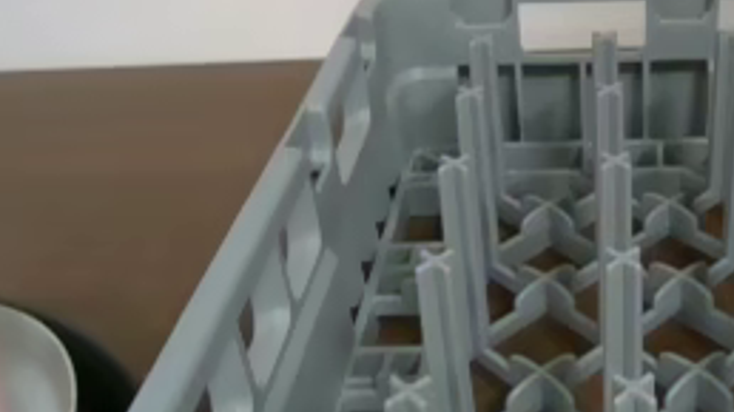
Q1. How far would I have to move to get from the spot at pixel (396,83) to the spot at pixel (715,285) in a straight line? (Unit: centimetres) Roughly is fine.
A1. Just about 18 centimetres.

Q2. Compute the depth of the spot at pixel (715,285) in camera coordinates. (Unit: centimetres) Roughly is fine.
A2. The spot at pixel (715,285) sits about 36 centimetres away.

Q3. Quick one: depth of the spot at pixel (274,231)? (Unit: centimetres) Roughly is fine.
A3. It's 29 centimetres away.

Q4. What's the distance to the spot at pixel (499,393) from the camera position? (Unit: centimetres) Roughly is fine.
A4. Estimated at 33 centimetres.

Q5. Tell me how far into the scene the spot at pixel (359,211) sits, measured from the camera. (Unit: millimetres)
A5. Close to 384 millimetres.

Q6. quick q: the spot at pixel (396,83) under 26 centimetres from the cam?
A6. No

